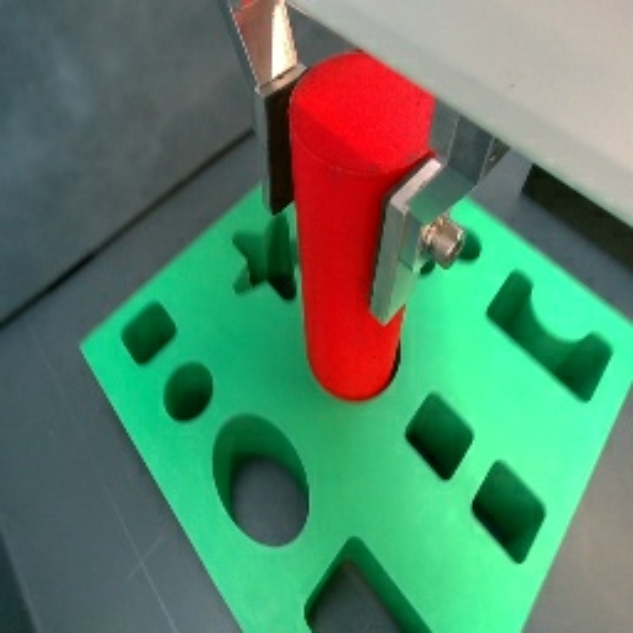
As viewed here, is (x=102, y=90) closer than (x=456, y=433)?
No

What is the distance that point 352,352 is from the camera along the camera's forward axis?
17.9cm

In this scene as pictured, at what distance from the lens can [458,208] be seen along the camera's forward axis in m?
0.26

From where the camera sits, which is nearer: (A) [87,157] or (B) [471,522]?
(B) [471,522]

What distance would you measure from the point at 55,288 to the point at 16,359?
49 mm

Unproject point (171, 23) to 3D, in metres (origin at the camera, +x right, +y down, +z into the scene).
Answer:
(-0.116, -0.188, 0.324)

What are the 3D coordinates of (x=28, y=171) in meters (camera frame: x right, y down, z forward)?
(-0.208, -0.082, 0.284)

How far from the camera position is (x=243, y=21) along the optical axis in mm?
121

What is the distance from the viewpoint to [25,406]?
0.847 ft

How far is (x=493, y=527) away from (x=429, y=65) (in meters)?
0.21

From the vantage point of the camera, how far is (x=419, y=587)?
0.17 m

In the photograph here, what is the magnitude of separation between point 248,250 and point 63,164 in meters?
0.16

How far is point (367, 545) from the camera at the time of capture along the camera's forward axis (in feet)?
0.57

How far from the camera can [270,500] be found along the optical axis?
0.23m

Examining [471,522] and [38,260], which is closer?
[471,522]

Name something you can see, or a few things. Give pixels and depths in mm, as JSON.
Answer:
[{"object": "bright red cylinder peg", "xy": [344, 236], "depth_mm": 140}, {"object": "green board", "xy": [374, 508], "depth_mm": 179}]

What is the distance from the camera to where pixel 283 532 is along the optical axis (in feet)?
0.73
